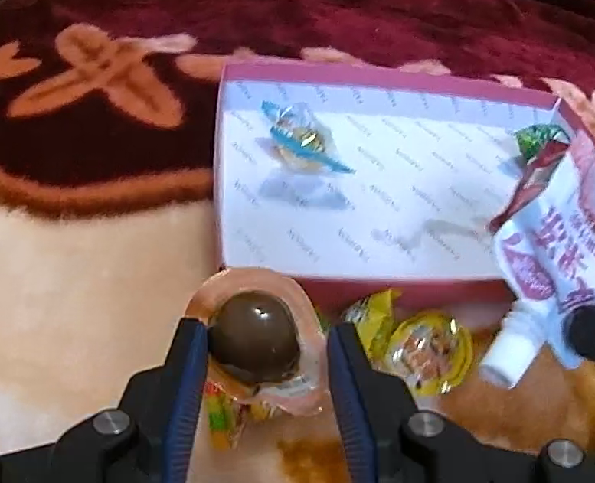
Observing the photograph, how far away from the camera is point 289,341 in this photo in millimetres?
121

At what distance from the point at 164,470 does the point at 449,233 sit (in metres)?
0.222

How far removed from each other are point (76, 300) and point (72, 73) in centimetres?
20.9

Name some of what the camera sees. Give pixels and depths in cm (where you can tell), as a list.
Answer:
- blue-ended candy [299, 137]: 25.5 cm
- clear-wrapped brown ball snack [255, 346]

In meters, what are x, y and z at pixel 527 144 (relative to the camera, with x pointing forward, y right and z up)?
(0.289, 0.159, 0.064)

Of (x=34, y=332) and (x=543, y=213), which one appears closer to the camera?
(x=543, y=213)

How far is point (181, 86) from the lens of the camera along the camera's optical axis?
0.311m

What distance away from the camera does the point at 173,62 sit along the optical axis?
320mm

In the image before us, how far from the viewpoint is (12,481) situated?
6.3 centimetres

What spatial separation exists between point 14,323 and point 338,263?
0.163 m

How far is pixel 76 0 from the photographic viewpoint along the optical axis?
0.436 metres

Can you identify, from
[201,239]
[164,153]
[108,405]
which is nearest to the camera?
[108,405]

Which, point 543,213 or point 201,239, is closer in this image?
point 543,213

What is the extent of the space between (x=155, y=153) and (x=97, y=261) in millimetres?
85

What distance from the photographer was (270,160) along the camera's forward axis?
0.921 feet

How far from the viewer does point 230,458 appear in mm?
170

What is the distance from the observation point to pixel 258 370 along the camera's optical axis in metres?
0.120

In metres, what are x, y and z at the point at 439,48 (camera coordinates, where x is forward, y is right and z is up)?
(0.428, 0.146, 0.191)
